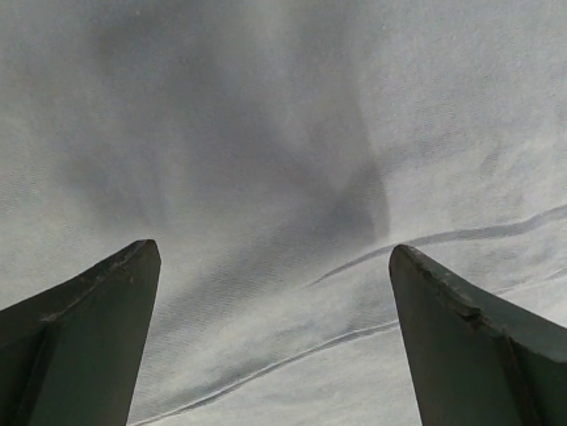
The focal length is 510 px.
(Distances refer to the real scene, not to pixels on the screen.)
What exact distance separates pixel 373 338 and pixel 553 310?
6.8cm

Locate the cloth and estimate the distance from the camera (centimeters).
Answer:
(292, 105), 14.4 centimeters

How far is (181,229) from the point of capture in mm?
165

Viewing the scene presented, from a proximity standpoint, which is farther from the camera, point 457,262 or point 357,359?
point 357,359

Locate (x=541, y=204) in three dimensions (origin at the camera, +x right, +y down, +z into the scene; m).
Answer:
(0.084, -0.003, 0.167)

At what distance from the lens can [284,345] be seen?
19.5cm

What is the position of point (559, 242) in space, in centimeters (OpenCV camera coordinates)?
(9.5, 1.0, 17.6)

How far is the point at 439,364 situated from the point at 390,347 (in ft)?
0.30

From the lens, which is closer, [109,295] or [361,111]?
[109,295]

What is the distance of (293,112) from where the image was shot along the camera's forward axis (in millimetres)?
145

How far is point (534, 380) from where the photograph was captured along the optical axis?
0.231 feet

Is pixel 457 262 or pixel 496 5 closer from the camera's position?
pixel 496 5

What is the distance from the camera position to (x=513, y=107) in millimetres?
148

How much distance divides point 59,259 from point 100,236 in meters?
0.02

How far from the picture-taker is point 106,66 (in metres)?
0.14

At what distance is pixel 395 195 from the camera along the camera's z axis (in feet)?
0.53

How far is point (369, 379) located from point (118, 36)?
0.16 metres

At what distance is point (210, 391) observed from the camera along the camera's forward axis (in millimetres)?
207
